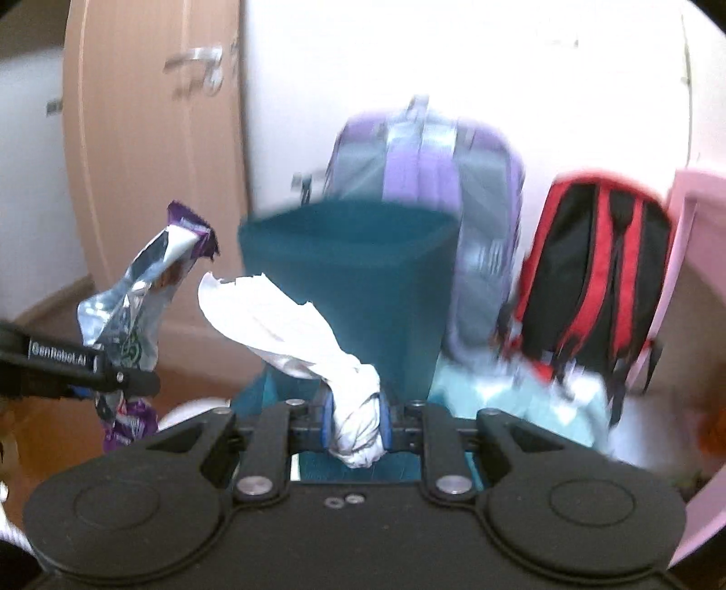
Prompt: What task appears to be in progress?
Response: The grippers appear to be picking up pieces of rubbish, possibly to throw them away.

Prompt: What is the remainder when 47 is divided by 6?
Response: The remainder is 5

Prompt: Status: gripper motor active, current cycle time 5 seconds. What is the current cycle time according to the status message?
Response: The current cycle time is 5 seconds.

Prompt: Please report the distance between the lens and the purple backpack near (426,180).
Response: approximately 17.4 in

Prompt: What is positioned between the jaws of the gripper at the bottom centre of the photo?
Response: A crumpled white tissue

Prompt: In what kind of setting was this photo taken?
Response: An indoor room

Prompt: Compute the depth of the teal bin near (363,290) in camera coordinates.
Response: approximately 10.8 in

